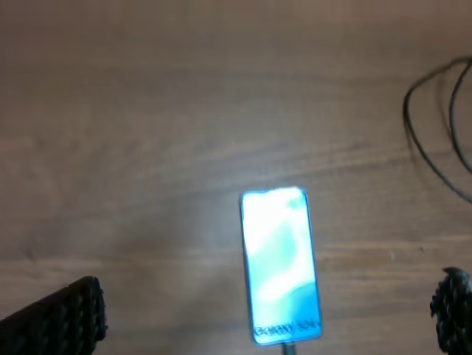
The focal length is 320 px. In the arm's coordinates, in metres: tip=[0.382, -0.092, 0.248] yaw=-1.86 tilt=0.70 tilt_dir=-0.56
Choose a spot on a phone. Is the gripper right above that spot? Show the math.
Phone: pixel (285, 314)
Going straight down, the gripper lands at: (206, 261)
Gap right in the picture: about 0.084 m
Gap up in the picture: about -0.053 m
Picture right, in the arm's axes = (cos(yaw), sin(yaw)) = (cos(-1.86), sin(-1.86)) = (-0.285, -0.958)
Picture up, in the arm's axes = (-sin(yaw), cos(yaw)) = (0.958, -0.285)
Move = gap right * picture right + gap up * picture up = 0.084 * (-0.285, -0.958) + (-0.053) * (0.958, -0.285) = (-0.075, -0.065) m
Goal = tip + move = (0.382, -0.092) + (-0.075, -0.065) = (0.307, -0.157) m
Distance to move = sqrt((-0.075)^2 + (-0.065)^2) = 0.099 m
Lined up (within 0.02 m)? 0.099 >= 0.02, so no
